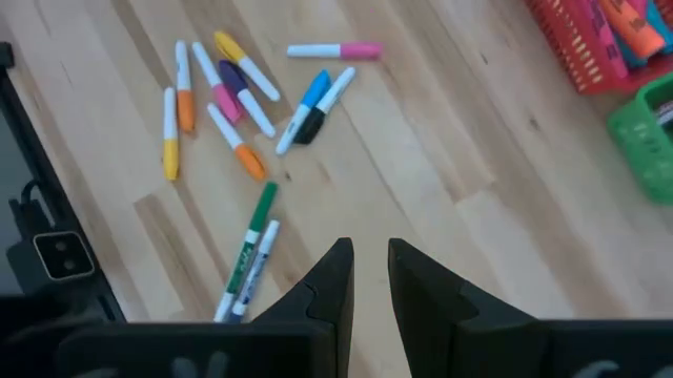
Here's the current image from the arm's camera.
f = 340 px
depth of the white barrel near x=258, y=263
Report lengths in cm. 30.5
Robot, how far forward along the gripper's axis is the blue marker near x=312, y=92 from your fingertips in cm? 22.8
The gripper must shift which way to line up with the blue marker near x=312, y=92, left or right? left
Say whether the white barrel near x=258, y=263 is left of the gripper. yep
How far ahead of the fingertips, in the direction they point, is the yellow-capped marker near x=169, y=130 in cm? 21.9
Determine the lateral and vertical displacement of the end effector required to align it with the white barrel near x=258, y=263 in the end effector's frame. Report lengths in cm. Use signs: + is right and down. -8.2, 11.2
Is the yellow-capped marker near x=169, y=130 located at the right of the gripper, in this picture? nope
